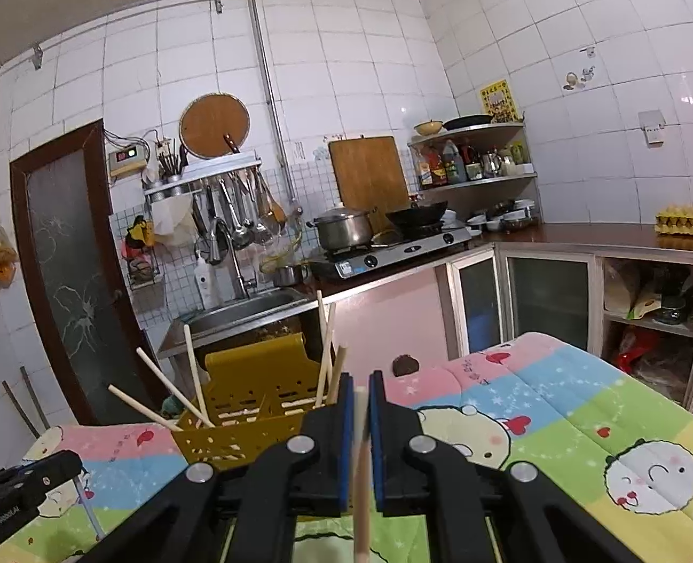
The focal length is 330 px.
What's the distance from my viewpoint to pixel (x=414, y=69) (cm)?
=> 189.3 cm
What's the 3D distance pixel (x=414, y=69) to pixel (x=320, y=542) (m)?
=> 2.428 m
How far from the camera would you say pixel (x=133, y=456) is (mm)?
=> 377 mm
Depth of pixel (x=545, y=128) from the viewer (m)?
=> 1.491 m
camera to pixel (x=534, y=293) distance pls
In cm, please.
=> 134.2 cm
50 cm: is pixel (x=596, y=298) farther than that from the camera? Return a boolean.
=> True
